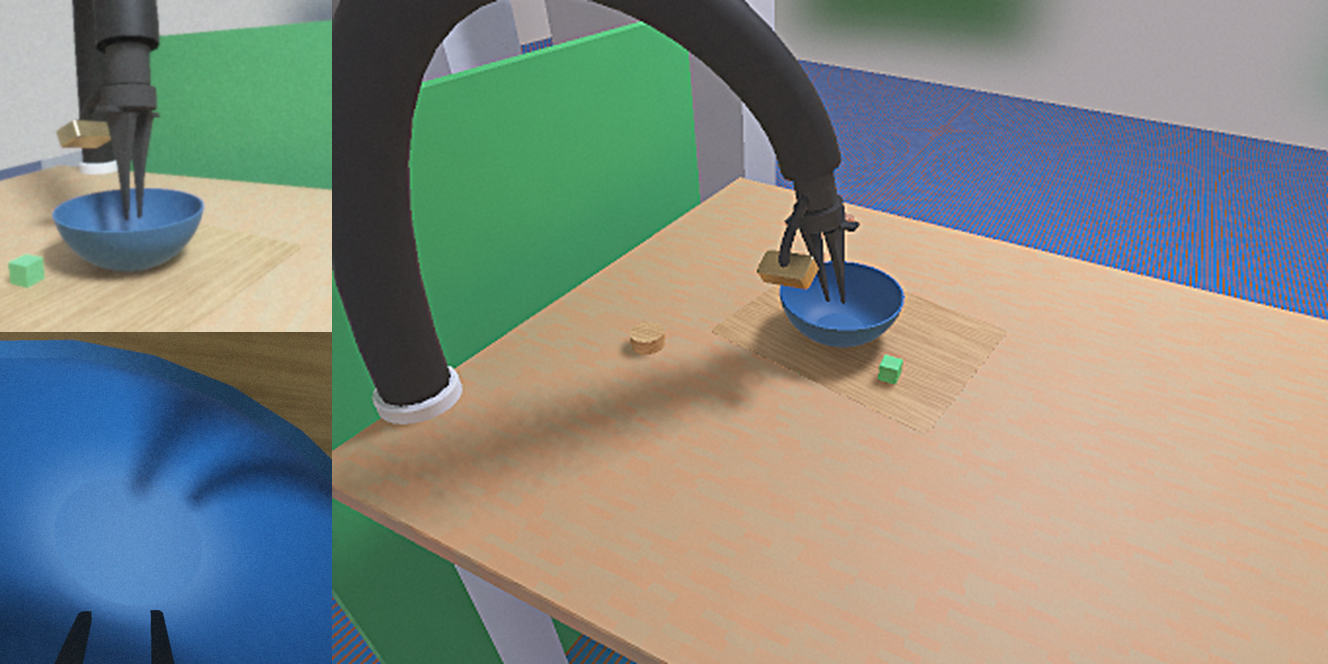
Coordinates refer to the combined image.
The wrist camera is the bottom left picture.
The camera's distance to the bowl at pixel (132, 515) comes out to 14 cm.
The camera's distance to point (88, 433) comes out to 12 cm.
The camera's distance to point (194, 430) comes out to 10 cm.
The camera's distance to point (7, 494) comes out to 13 cm.
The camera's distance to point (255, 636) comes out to 14 cm.
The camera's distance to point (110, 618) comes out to 17 cm.
